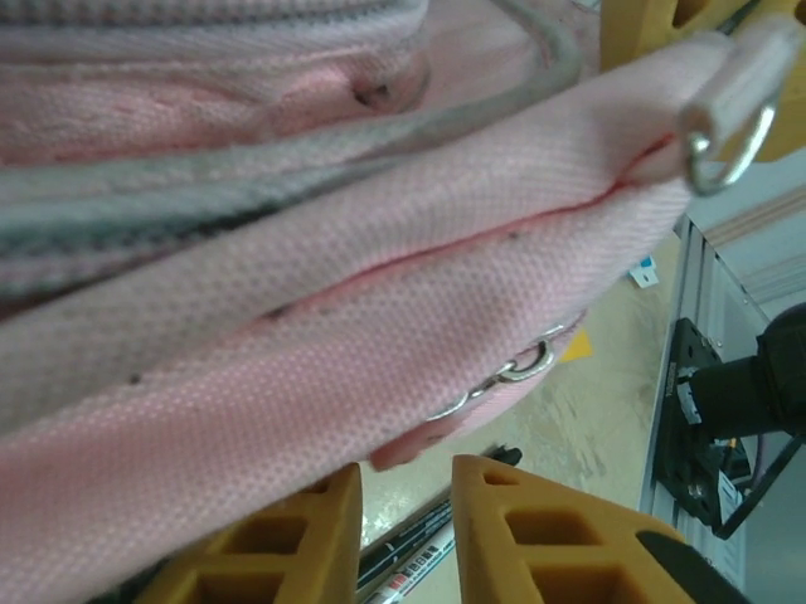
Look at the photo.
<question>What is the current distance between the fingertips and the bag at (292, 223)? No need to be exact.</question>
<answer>6 centimeters.</answer>
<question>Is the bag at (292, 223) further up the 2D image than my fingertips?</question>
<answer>Yes.</answer>
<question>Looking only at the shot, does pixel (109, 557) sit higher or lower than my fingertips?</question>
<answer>Lower.</answer>
